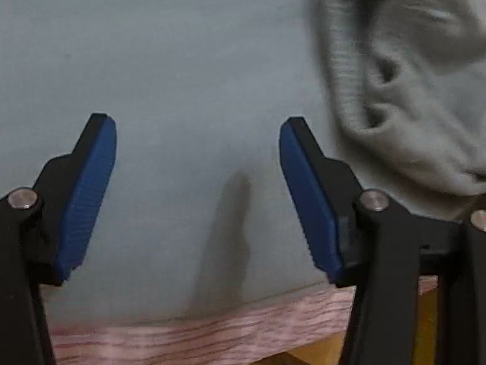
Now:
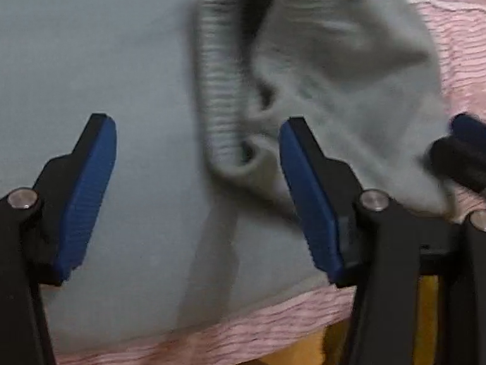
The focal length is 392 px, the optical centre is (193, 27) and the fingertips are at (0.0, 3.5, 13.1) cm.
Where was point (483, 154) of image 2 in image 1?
out of view
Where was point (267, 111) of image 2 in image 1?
[389, 83]
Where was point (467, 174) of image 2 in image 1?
out of view
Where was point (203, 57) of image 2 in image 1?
[331, 36]
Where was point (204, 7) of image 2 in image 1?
out of view
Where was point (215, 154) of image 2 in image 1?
[347, 120]
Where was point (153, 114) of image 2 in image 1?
[288, 85]
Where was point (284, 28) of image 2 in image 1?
[398, 15]
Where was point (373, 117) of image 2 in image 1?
[462, 97]
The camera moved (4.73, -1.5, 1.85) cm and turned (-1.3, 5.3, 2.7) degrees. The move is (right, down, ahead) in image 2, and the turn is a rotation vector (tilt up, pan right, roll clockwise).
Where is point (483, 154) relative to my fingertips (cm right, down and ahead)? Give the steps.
In image 1: out of view, so can't triangulate
Depth ≈ 14.5 cm
Right of the camera ≈ 14.2 cm
Down from the camera ≈ 6.2 cm
From the fingertips = (right, down, depth) - fingertips = (14.2, 6.2, 14.5) - (0.0, 3.5, 13.1) = (14.2, 2.7, 1.4) cm
Between the fingers? no
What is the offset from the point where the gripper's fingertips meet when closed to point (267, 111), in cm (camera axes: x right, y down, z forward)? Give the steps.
In image 1: (389, 83)
Lens distortion: too large to triangulate
Depth ≈ 15.9 cm
Right of the camera = (x - centre x) * depth / focal length = (267 - 193) * 15.9 / 392 = 3.0 cm
Down from the camera = (y - centre y) * depth / focal length = (111 - 27) * 15.9 / 392 = 3.4 cm
From the fingertips = (right, down, depth) - fingertips = (3.0, 3.4, 15.9) - (0.0, 3.5, 13.1) = (3.0, -0.1, 2.8) cm
Between the fingers? no
